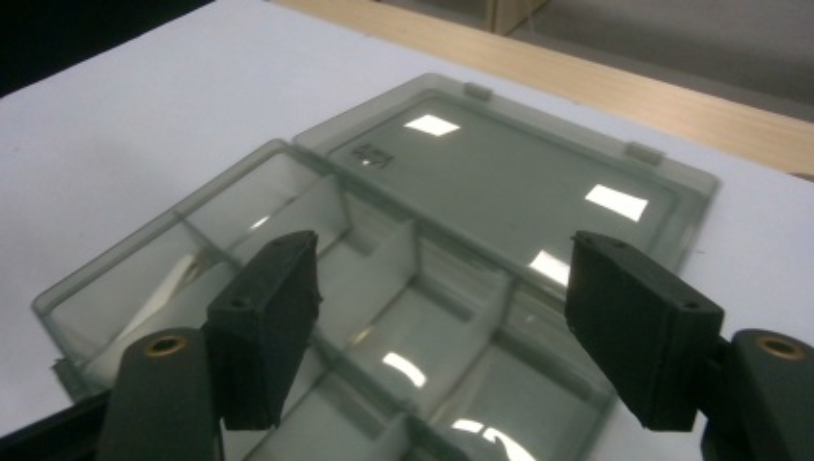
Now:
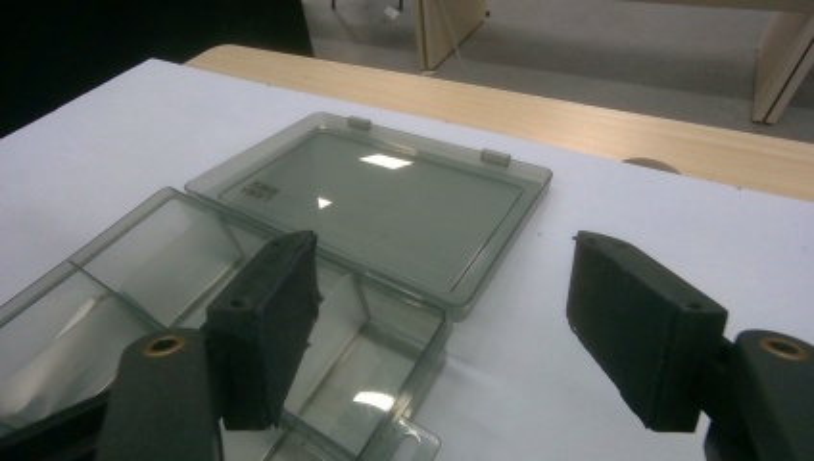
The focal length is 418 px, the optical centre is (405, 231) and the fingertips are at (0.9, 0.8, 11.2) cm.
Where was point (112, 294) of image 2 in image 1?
[216, 249]
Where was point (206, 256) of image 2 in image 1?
[317, 224]
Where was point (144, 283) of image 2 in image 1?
[250, 241]
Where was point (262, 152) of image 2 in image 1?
[370, 111]
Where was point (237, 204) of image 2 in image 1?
[346, 168]
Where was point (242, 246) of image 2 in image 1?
[352, 218]
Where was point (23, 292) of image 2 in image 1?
[128, 239]
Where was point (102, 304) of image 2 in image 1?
[206, 258]
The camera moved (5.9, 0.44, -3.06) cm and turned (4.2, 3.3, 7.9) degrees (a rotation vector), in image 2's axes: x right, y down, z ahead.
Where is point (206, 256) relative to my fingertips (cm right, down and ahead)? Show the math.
Same point in image 1: (317, 224)
Lens distortion: small
With the camera's turn undone = (317, 224) rotated by (-4.2, -3.3, -7.9) degrees = (293, 269)
Disparity in x = 293 - 206 = 87 px
Pixels from centre = 293 - 405 = -112 px
Depth = (focal length · move right - pixels from centre · move ahead) / disparity = (418 · 5.9 - (-112) · (-3.06)) / 87 = (2466.2 - 342.72) / 87 = 2123.48 / 87 = 24.4 cm
Right of the camera = (x - centre x) · depth / focal length = (206 - 405) · 24.4 / 418 = -11.6 cm
Down from the camera = (y - centre y) · depth / focal length = (256 - 231) · 24.4 / 418 = 1.5 cm
From the fingertips = (right, down, depth) - fingertips = (-11.6, 1.5, 24.4) - (0.9, 0.8, 11.2) = (-12.5, 0.7, 13.2) cm
Would the fingertips close on that exact spot? no
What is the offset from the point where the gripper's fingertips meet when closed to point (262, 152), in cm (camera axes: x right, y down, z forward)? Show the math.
Same point in image 1: (370, 111)
Lens distortion: small
With the camera's turn undone = (370, 111) rotated by (-4.2, -3.3, -7.9) degrees = (333, 150)
Disparity in x = 333 - 262 = 71 px
Pixels from centre = 333 - 405 = -72 px
Depth = (focal length · move right - pixels from centre · move ahead) / disparity = (418 · 5.9 - (-72) · (-3.06)) / 71 = (2466.2 - 220.32) / 71 = 2245.88 / 71 = 31.6 cm
Right of the camera ≈ -11.0 cm
Down from the camera ≈ -6.0 cm
From the fingertips = (right, down, depth) - fingertips = (-11.0, -6.0, 31.6) - (0.9, 0.8, 11.2) = (-11.9, -6.8, 20.4) cm
Would the fingertips close on that exact spot? no
